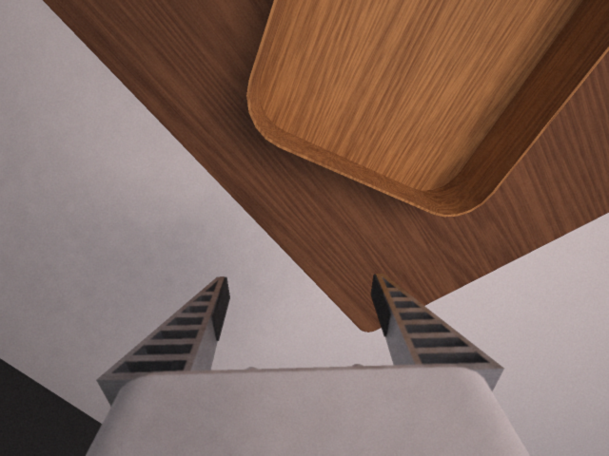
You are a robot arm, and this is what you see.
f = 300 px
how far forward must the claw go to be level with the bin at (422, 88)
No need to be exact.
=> 17 centimeters
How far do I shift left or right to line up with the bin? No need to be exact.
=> right 12 centimeters
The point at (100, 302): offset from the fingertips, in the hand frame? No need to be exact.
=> left 27 centimeters, then down 18 centimeters, then forward 18 centimeters
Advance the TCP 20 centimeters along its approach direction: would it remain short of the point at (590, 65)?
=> no
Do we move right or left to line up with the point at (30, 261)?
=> left
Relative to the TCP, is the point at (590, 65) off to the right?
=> yes
